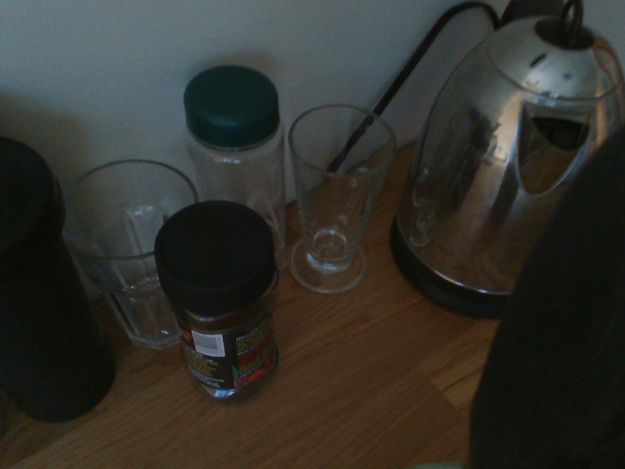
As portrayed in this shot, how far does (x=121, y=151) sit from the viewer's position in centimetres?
39.9

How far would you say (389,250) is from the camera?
0.541m

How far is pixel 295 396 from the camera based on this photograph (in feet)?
1.462

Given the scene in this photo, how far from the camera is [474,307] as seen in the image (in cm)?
49.2

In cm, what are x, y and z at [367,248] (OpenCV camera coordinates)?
(4.9, 1.8, 54.0)

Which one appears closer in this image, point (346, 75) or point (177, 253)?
point (177, 253)

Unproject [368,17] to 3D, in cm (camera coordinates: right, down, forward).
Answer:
(4.1, -15.9, 44.7)

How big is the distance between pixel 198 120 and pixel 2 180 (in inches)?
4.45

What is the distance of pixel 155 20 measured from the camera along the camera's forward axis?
1.139 feet

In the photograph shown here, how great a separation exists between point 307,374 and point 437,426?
103 millimetres

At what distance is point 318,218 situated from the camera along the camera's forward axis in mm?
443

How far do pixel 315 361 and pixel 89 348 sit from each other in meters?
0.169

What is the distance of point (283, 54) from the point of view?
0.422m

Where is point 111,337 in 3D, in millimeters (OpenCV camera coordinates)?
(-157, 85, 463)

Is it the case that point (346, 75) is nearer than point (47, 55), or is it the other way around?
point (47, 55)

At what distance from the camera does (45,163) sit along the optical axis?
296 mm

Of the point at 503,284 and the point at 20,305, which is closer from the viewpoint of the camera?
the point at 20,305

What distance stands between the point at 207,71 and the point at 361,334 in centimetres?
24.1

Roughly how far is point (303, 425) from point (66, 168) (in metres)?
0.241

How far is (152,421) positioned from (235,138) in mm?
215

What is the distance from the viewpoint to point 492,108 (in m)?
0.378
